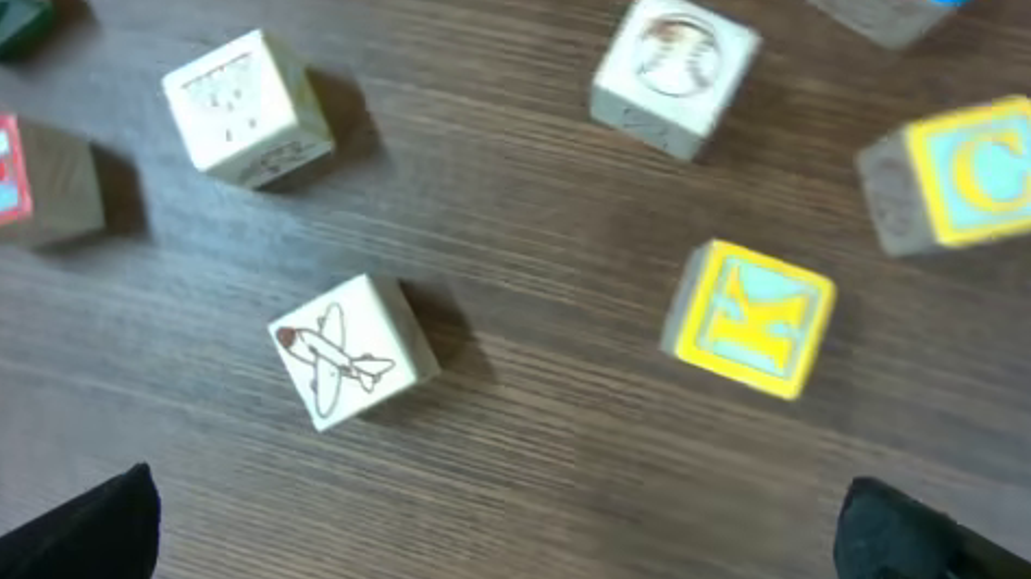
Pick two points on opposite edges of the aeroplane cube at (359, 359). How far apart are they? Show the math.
True span ~ 3.1 cm
Opposite edges: (325, 291), (380, 402)
Span in pixels = sqrt((380 - 325)**2 + (402 - 291)**2) = 124 px
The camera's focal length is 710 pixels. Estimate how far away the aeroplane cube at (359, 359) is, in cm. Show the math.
Depth = focal length * true span / span in pixels = 710 * 3.1 / 124 = 17.8 cm
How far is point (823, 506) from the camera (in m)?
0.189
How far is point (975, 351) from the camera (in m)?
0.189
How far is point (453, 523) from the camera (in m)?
0.199
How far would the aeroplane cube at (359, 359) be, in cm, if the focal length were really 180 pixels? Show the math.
Depth = focal length * true span / span in pixels = 180 * 3.1 / 124 = 4.5 cm
